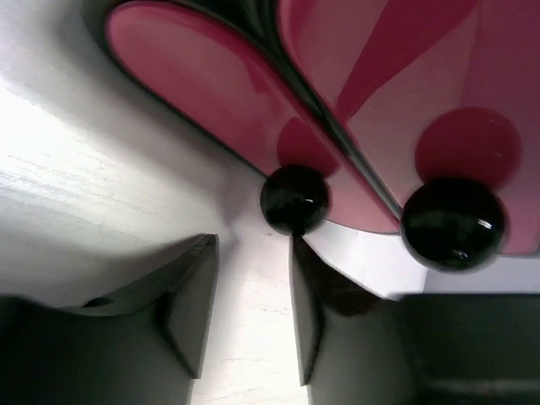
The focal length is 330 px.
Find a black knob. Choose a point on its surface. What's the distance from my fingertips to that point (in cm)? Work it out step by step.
Where the fingertips would meet: at (251, 243), depth: about 14.9 cm
Black knob: at (452, 218), depth: about 9.7 cm
Ahead = object depth - fingertip depth = 9.7 - 14.9 = -5.2 cm
Right of the fingertips: about 6.1 cm
Down from the fingertips: about -1.3 cm
Straight-line distance = sqrt(ahead^2 + right^2 + down^2) = sqrt((-5.2)^2 + 6.1^2 + (-1.3)^2) = 8.1 cm
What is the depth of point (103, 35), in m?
0.095
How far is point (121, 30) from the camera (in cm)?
8.7
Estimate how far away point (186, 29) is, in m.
0.079
